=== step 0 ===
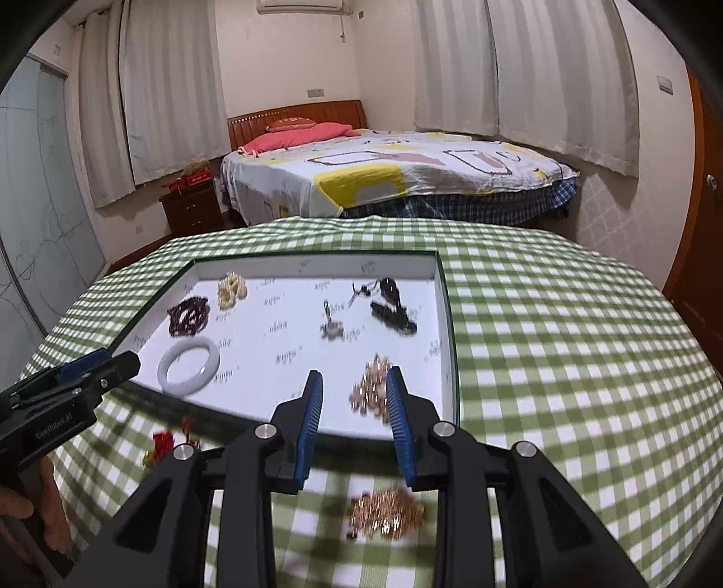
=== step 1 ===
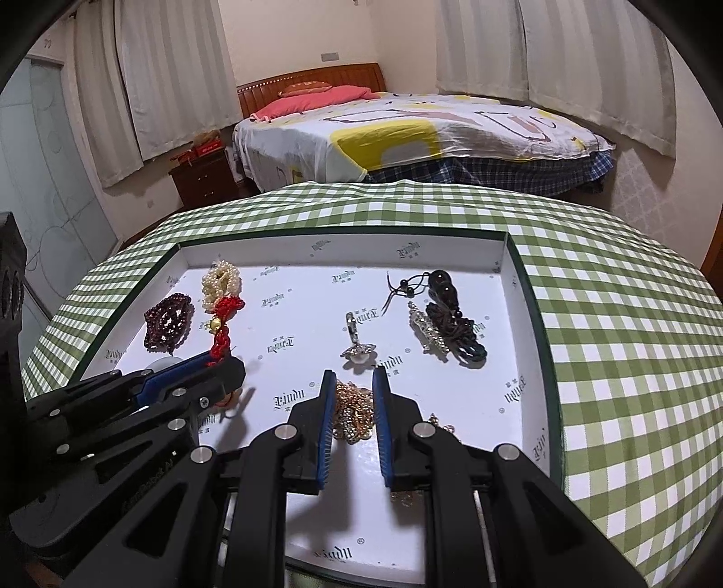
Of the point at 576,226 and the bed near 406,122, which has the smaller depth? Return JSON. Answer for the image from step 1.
{"estimate": "point at 576,226"}

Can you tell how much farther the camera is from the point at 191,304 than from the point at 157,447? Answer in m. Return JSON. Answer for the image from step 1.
{"estimate_m": 0.161}

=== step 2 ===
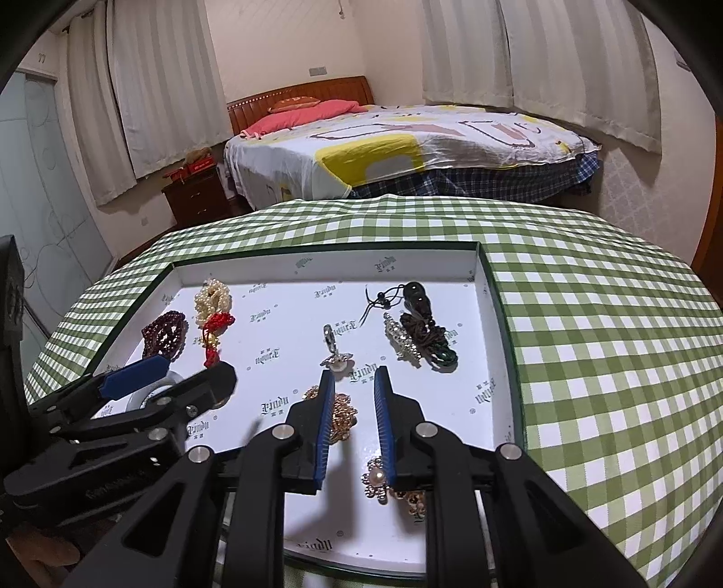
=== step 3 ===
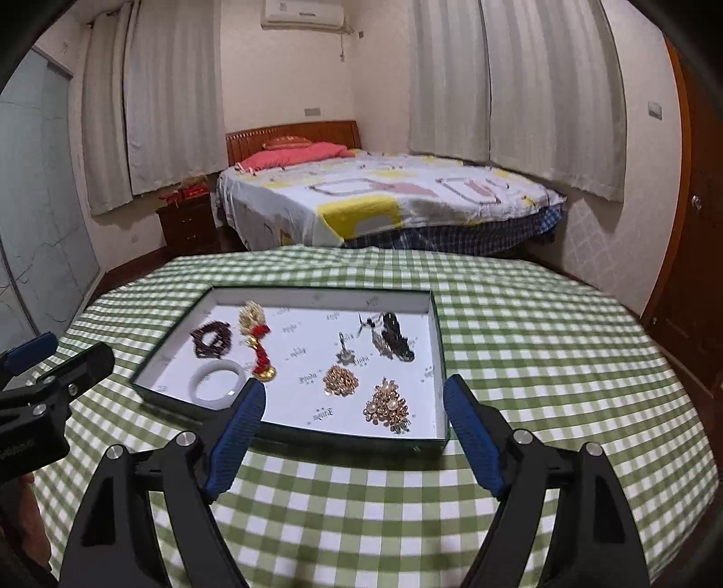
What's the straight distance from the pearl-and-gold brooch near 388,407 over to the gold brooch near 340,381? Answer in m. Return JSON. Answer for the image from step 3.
{"estimate_m": 0.067}

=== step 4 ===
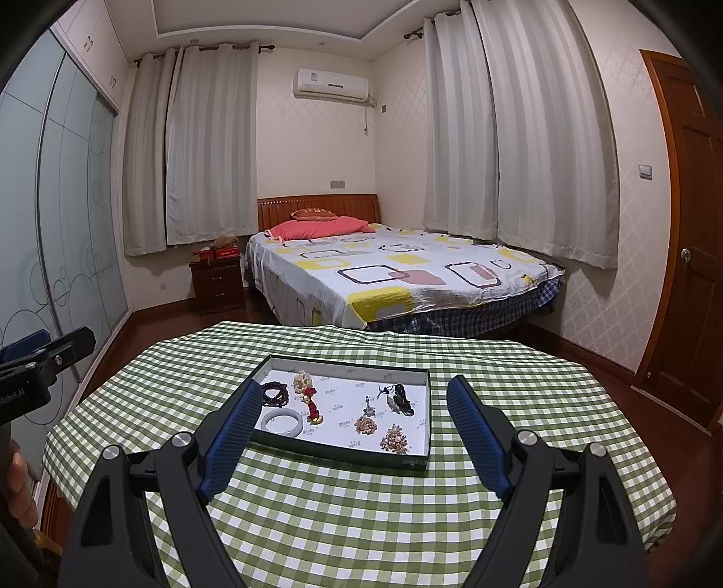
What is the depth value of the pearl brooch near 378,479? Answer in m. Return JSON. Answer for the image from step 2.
{"estimate_m": 0.115}

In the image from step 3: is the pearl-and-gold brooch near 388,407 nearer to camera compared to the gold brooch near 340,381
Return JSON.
{"estimate": true}

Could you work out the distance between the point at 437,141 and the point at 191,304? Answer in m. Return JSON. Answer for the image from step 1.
{"estimate_m": 0.509}

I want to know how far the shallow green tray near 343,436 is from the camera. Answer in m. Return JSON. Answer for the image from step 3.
{"estimate_m": 0.188}

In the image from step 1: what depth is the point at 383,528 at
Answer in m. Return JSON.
{"estimate_m": 0.095}

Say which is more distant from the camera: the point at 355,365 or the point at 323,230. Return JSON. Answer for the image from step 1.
{"estimate": "point at 323,230"}

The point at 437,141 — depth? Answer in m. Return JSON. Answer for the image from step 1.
{"estimate_m": 0.453}

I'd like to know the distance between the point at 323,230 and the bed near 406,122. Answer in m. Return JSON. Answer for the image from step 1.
{"estimate_m": 0.387}

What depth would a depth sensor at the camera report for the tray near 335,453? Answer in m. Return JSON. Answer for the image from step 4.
{"estimate_m": 0.339}

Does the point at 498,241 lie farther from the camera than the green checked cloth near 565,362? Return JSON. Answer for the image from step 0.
{"estimate": true}

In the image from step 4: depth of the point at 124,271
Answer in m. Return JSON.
{"estimate_m": 2.005}

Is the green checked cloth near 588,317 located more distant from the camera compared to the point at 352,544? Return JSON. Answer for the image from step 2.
{"estimate": true}

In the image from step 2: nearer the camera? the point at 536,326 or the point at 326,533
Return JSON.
{"estimate": "point at 326,533"}

